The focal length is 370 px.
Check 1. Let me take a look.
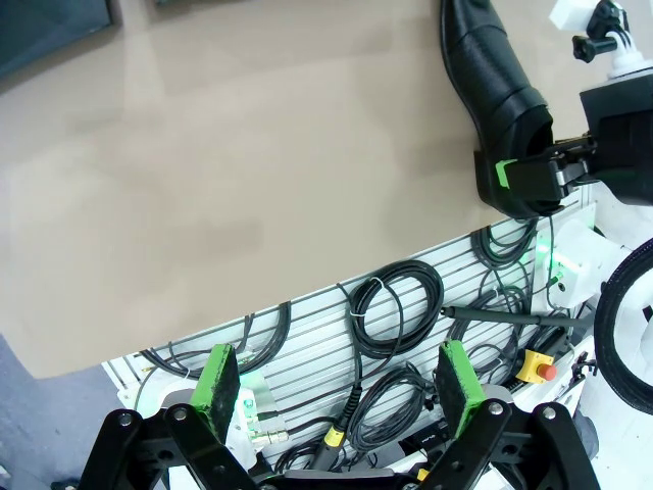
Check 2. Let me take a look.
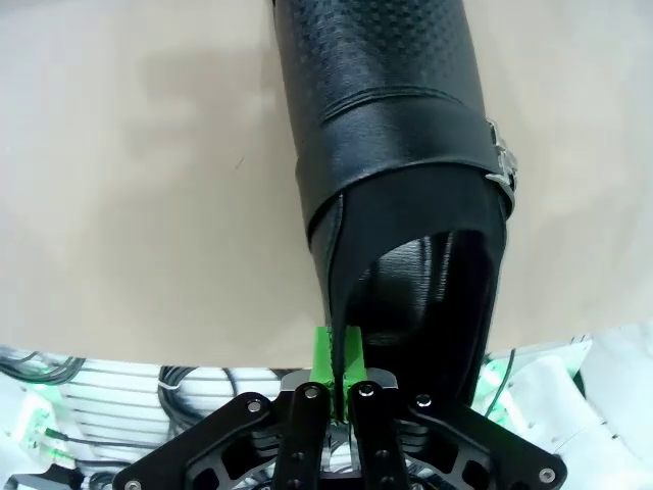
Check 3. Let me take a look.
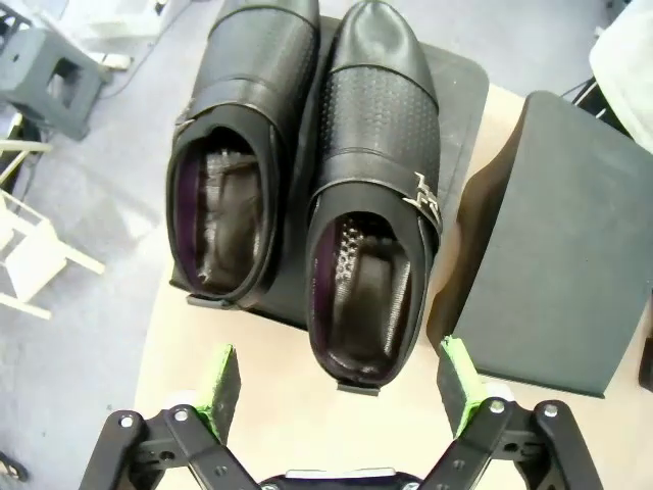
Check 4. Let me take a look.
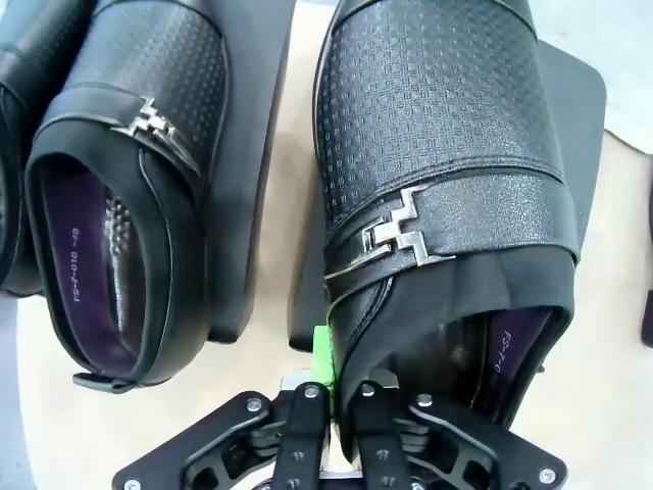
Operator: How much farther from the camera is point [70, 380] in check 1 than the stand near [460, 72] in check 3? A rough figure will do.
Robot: 860 mm.
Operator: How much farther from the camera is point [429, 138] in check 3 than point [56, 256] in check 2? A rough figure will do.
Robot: 48 mm.
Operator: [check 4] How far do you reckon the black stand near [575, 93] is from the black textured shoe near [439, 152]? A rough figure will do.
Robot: 210 mm.
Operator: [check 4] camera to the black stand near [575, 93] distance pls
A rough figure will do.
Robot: 212 mm.
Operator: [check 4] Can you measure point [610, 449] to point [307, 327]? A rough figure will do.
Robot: 457 mm.
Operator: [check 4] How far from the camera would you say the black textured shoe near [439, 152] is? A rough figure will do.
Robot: 101 mm.
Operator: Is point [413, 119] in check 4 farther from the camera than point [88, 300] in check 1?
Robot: Nope.
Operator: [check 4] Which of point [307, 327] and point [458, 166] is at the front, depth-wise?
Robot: Point [458, 166].
